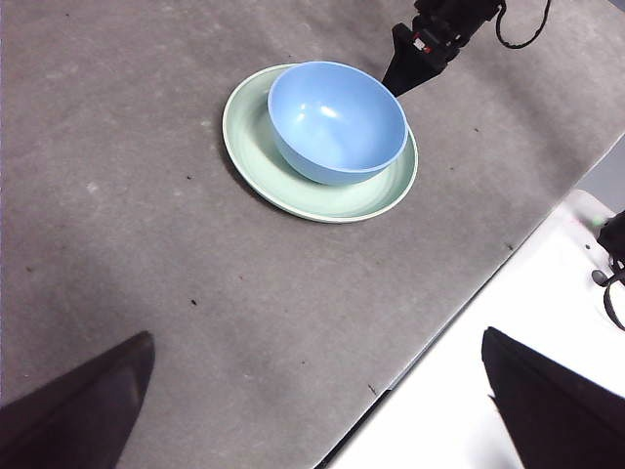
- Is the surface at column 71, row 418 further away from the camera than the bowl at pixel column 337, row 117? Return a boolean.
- False
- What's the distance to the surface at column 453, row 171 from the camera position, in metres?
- About 0.501 m.
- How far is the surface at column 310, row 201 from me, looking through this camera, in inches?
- About 16.8 in.
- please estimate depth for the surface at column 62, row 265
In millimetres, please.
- About 344 mm.
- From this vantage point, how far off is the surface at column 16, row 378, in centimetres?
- About 30.0 cm.
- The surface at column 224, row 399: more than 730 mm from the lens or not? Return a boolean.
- False
